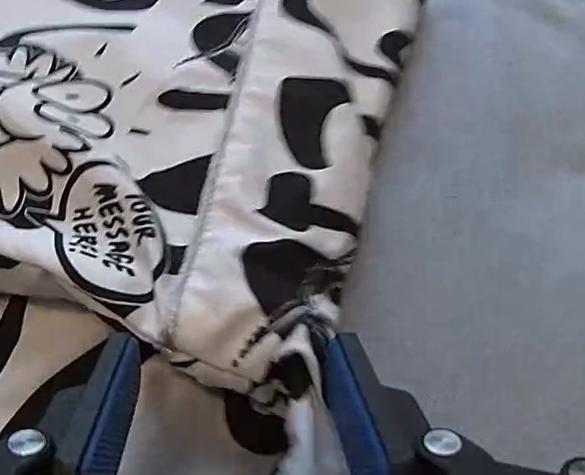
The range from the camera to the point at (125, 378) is 102 millimetres.
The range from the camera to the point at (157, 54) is 204 millimetres.
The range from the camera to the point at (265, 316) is 136 millimetres.
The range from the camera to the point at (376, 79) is 203 millimetres.
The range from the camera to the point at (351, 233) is 162 millimetres.
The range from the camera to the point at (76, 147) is 167 millimetres.
